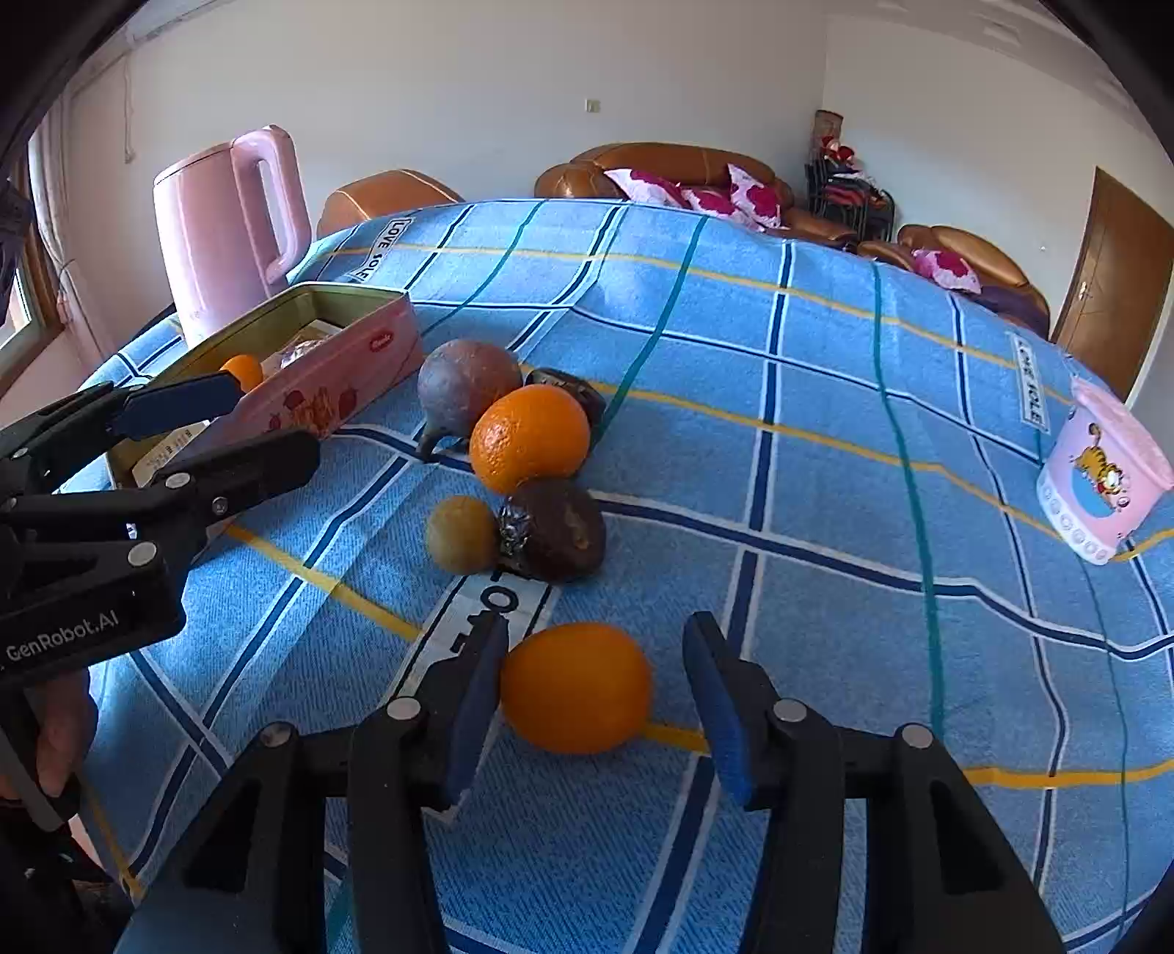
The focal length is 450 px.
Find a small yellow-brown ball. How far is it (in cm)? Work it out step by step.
Location: (462, 533)
Opposite edges: (461, 495), (461, 574)
Apparent size = 574 − 495 = 79 px
Actual size ≈ 2.6 cm
Depth = focal length × actual size ÷ apparent size = 450 × 2.6 ÷ 79 = 14.8 cm
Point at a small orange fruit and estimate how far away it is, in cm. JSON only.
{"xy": [576, 686], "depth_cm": 9.5}
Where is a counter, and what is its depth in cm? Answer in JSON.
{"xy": [807, 455], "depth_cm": 19.5}
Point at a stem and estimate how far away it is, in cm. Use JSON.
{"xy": [428, 439], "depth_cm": 18.7}
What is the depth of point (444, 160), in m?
1.687
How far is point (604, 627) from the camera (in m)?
0.109
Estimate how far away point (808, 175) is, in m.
2.678
